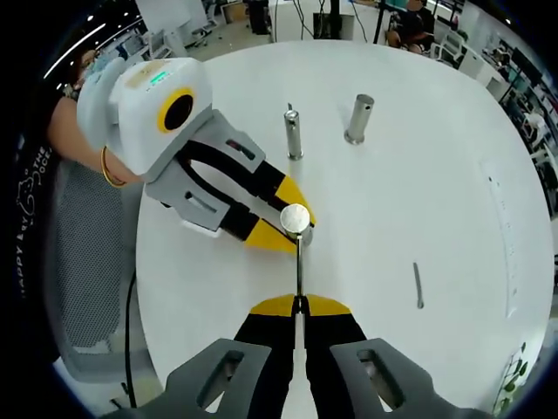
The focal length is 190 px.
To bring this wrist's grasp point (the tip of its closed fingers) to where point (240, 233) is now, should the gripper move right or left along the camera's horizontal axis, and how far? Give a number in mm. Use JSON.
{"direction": "left", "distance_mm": 39}

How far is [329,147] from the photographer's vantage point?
20.8 centimetres

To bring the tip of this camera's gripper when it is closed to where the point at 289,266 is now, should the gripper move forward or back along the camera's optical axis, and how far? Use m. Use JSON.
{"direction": "forward", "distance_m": 0.044}

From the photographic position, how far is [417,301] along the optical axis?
5.71 inches

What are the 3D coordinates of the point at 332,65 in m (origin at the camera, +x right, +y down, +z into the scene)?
(0.085, -0.296, 0.275)

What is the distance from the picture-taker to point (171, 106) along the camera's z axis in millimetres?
67

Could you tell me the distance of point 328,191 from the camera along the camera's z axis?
19.0 centimetres

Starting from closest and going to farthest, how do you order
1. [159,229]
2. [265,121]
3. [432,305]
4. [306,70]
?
[432,305], [159,229], [265,121], [306,70]

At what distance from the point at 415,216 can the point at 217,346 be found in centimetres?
21.3

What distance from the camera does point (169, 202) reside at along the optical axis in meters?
0.108

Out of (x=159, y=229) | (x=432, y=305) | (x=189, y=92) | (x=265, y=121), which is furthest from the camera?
(x=265, y=121)

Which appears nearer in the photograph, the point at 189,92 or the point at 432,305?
the point at 189,92

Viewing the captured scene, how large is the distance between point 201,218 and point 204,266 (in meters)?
0.084

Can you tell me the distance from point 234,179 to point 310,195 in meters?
0.081

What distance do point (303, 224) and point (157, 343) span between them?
0.796 feet

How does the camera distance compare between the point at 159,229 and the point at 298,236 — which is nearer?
the point at 298,236

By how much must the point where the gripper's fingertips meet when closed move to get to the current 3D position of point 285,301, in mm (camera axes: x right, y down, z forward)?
(-7, -12, -29)

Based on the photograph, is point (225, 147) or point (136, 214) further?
point (136, 214)

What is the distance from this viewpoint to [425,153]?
0.198 metres

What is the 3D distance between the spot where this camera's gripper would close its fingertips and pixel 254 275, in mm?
59

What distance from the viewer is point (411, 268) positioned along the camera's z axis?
0.157m

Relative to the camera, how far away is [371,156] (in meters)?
0.200

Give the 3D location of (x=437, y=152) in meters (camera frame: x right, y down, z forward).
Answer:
(0.216, -0.090, 0.198)

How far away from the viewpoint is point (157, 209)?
202mm

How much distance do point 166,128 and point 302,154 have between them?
152 mm

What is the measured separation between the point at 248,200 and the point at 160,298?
0.163 meters

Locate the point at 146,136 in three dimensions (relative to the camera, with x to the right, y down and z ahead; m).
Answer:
(-0.072, -0.039, 0.066)
